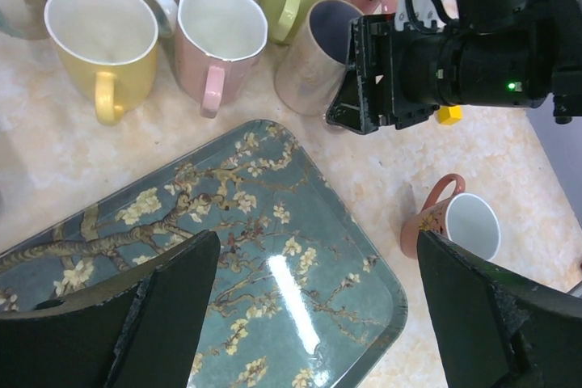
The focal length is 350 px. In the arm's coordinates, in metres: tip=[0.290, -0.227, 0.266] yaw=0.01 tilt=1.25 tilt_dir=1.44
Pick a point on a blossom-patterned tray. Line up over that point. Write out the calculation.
Blossom-patterned tray: at (305, 322)
Going straight down, the gripper lands at: (223, 287)
Error right in the image ~ 0.091 m
Error up in the image ~ -0.035 m
Image right, in the arm's axes = (cos(yaw), sin(yaw)) = (cos(0.01), sin(0.01)) = (1.000, 0.010)
Image up, in the arm's axes = (-sin(yaw), cos(yaw)) = (-0.010, 1.000)
Move = error right * image right + error up * image up = 0.091 * (1.000, 0.010) + (-0.035) * (-0.010, 1.000) = (0.091, -0.034) m
Goal = tip + move = (0.290, -0.227) + (0.091, -0.034) = (0.381, -0.261) m
Distance to move = sqrt(0.091**2 + (-0.034)**2) = 0.097 m
Lined up to begin with (within 0.02 m)? 0.097 >= 0.02, so no
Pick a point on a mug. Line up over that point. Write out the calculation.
Mug: at (460, 217)
Going straight down, the gripper lands at: (223, 287)
Error right in the image ~ 0.265 m
Error up in the image ~ 0.086 m
Image right, in the arm's axes = (cos(yaw), sin(yaw)) = (cos(0.01), sin(0.01)) = (1.000, 0.010)
Image up, in the arm's axes = (-sin(yaw), cos(yaw)) = (-0.010, 1.000)
Move = error right * image right + error up * image up = 0.265 * (1.000, 0.010) + 0.086 * (-0.010, 1.000) = (0.264, 0.089) m
Goal = tip + move = (0.290, -0.227) + (0.264, 0.089) = (0.554, -0.138) m
Distance to move = sqrt(0.264**2 + 0.089**2) = 0.279 m
Lined up to begin with (within 0.02 m)? 0.279 >= 0.02, so no
